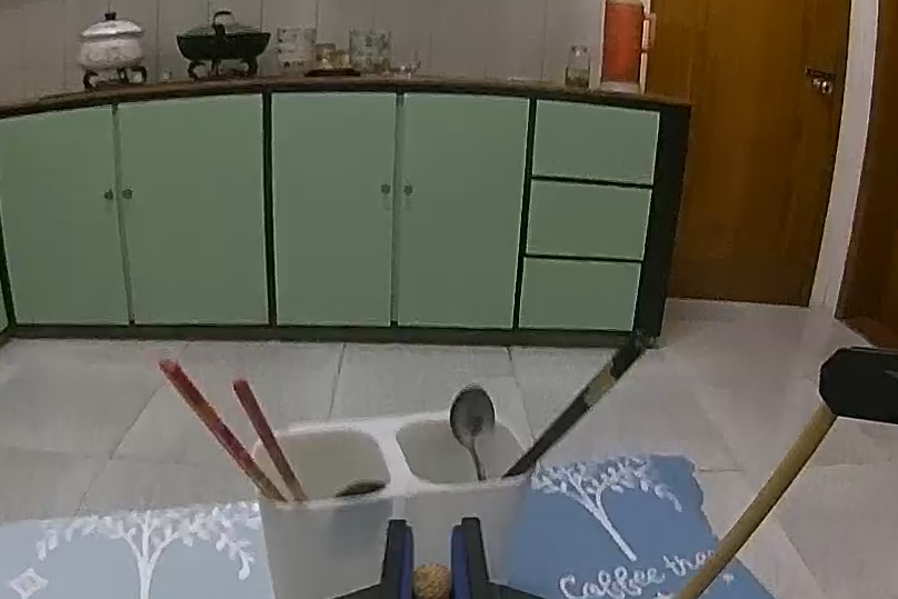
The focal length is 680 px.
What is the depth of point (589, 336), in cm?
209.5
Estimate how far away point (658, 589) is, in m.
0.447
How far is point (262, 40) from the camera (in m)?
1.928
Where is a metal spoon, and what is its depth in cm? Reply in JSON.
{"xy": [470, 416], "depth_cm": 40.9}
